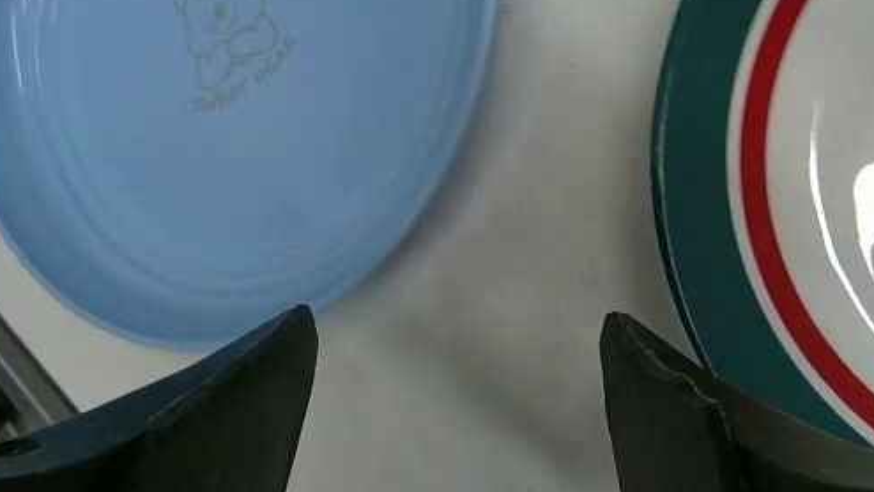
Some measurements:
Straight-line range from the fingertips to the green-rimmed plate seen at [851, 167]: 9.5 centimetres.
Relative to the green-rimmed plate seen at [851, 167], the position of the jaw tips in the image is lower.
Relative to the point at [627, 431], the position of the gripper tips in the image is higher.
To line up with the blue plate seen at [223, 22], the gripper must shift left.
